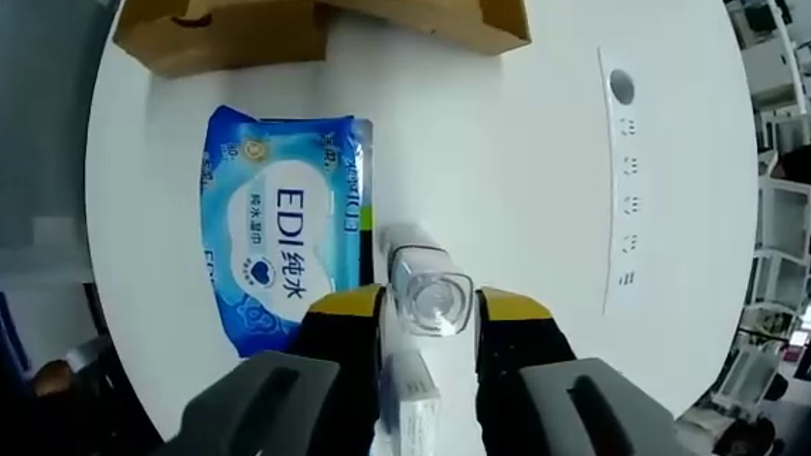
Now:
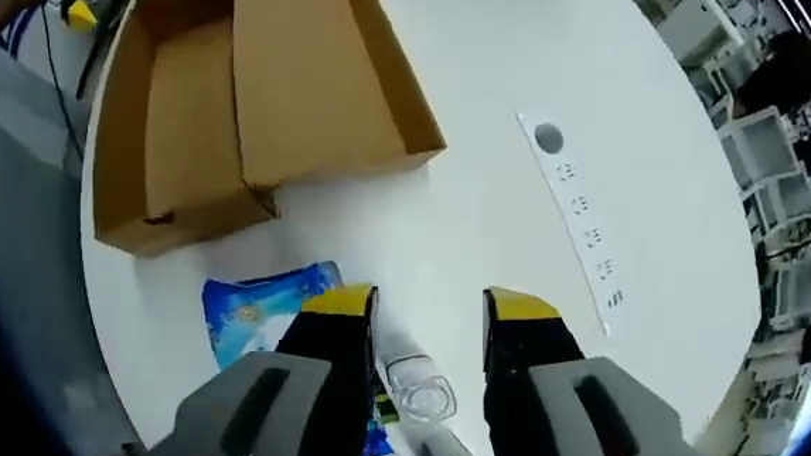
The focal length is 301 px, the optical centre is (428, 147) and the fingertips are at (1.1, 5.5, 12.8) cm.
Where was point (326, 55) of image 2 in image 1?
out of view
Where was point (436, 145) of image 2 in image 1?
[519, 32]
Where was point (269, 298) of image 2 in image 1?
[284, 137]
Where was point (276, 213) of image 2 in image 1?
[324, 50]
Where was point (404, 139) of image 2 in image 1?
[484, 11]
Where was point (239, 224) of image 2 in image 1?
[277, 57]
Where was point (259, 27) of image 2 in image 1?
out of view
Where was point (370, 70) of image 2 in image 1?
out of view
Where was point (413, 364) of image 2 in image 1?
[428, 253]
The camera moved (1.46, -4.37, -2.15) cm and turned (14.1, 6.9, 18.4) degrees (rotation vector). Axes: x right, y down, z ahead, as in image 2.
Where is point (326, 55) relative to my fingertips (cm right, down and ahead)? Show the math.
Same point in image 1: out of view, so can't triangulate
Estimated depth: about 26.7 cm
Right of the camera: about -9.8 cm
Down from the camera: about -8.8 cm
Offset = (right, down, depth) - fingertips = (-9.8, -8.8, 26.7) - (1.1, 5.5, 12.8) = (-10.9, -14.3, 13.9) cm
Would closing now pinch that exact spot? no
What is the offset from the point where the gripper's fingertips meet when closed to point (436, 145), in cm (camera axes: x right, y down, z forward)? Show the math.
Same point in image 1: (519, 32)
Lens distortion: too large to triangulate
Estimated depth: about 25.6 cm
Right of the camera = (x - centre x) * depth / focal length = (436 - 428) * 25.6 / 301 = 0.7 cm
Down from the camera = (y - centre y) * depth / focal length = (145 - 147) * 25.6 / 301 = -0.2 cm
Offset = (right, down, depth) - fingertips = (0.7, -0.2, 25.6) - (1.1, 5.5, 12.8) = (-0.4, -5.7, 12.8) cm
Would closing now pinch that exact spot? no
